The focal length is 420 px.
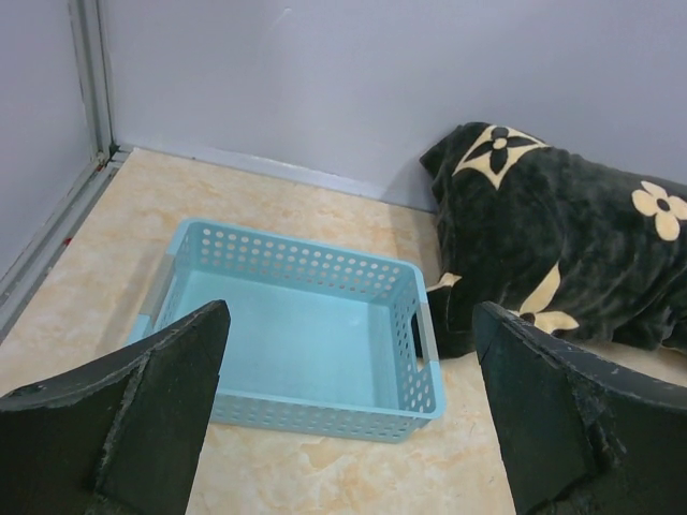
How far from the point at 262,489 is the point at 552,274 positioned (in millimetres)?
408

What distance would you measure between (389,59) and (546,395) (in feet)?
2.103

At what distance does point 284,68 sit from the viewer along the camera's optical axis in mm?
643

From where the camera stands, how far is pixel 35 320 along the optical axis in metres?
0.431

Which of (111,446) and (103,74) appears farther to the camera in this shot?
(103,74)

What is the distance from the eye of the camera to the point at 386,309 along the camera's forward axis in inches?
22.72

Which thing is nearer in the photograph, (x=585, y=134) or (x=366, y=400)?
(x=366, y=400)

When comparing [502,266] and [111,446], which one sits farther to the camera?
[502,266]

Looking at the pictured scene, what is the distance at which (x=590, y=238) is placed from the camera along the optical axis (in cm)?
53.0

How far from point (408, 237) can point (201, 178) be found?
355mm

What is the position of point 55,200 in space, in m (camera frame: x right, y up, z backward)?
(-0.399, 0.079, -0.563)

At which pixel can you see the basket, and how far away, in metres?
[306,349], 0.496 metres

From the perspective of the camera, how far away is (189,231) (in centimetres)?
47.9

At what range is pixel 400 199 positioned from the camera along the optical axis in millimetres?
786

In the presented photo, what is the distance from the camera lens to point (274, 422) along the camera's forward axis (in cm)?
40.2

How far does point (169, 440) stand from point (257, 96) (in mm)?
654

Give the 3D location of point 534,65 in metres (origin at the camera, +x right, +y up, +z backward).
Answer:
(0.290, 0.301, -0.651)

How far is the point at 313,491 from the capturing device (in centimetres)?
39.2
